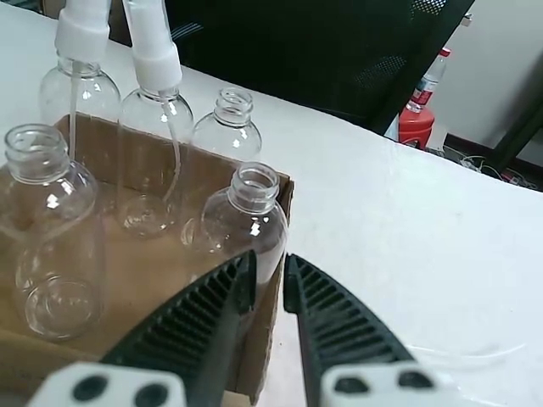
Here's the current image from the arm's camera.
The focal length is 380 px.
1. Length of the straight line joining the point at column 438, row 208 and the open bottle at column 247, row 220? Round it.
roughly 0.28 m
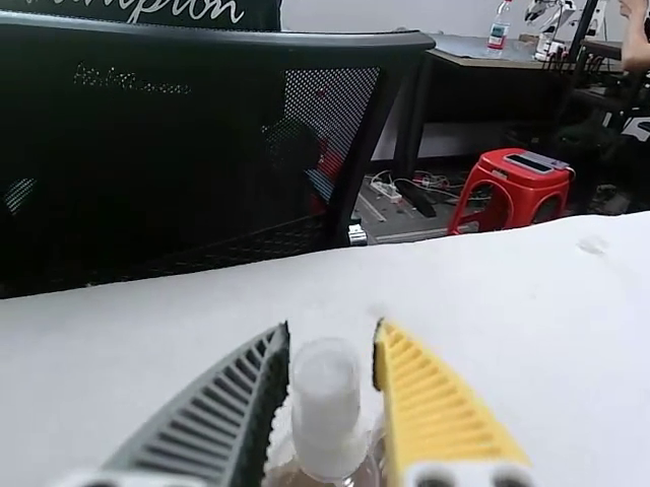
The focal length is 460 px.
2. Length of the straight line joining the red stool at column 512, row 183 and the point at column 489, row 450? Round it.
roughly 1.54 m
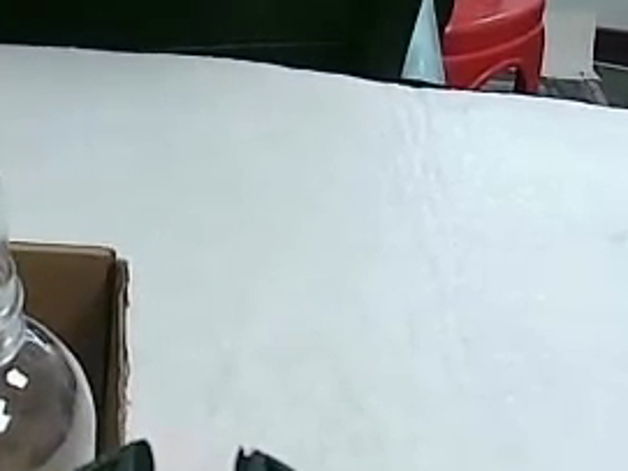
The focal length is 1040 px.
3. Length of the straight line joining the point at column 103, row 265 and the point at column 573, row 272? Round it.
roughly 0.18 m
